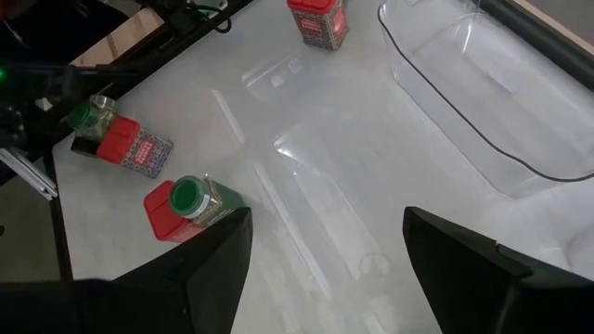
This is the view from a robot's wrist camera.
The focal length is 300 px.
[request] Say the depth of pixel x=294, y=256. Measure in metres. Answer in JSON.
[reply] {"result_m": 0.377}
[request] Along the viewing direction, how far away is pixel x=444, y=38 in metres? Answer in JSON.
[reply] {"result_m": 0.409}
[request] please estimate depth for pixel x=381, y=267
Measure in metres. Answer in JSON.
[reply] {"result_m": 0.343}
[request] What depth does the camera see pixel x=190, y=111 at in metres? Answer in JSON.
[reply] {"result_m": 0.505}
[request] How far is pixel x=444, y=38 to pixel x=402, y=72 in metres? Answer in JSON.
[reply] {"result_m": 0.075}
